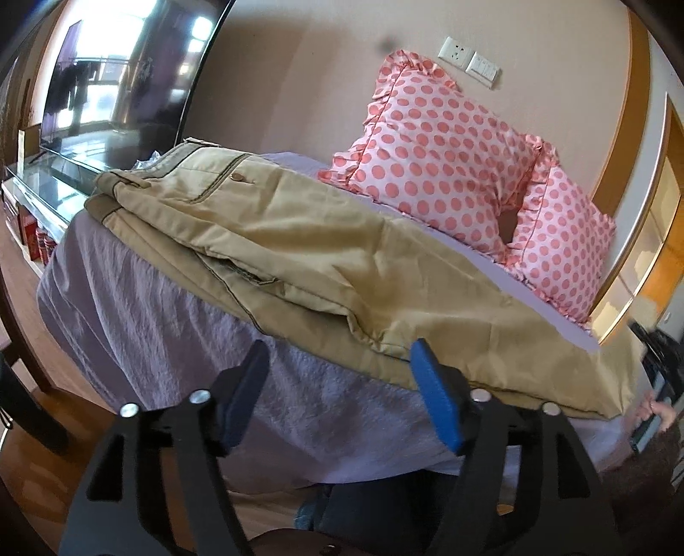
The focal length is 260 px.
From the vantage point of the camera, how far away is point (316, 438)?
8.21 inches

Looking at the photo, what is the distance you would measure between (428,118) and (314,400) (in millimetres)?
605

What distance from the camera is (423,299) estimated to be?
23.7 cm

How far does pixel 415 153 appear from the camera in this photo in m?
0.491

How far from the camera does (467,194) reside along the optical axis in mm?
520

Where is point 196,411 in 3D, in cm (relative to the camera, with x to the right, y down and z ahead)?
(-4.3, 3.9, 6.3)

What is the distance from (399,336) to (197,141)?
1.050ft

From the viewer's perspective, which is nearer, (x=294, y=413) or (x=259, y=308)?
(x=259, y=308)

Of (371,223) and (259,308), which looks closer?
(259,308)

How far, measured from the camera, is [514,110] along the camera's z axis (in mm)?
512

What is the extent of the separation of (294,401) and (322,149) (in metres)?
0.667

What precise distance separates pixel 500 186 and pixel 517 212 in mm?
135

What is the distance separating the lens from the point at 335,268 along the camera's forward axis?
0.189 meters

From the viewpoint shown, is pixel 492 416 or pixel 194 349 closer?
pixel 492 416

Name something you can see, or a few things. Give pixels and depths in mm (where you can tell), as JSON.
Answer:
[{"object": "lilac sheet", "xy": [180, 308], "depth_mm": 143}, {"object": "TV", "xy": [116, 77]}]

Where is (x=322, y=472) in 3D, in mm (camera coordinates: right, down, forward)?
(-24, 252, 276)

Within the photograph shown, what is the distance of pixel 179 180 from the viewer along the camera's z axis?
8.03 inches

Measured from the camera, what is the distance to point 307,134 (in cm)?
65.2
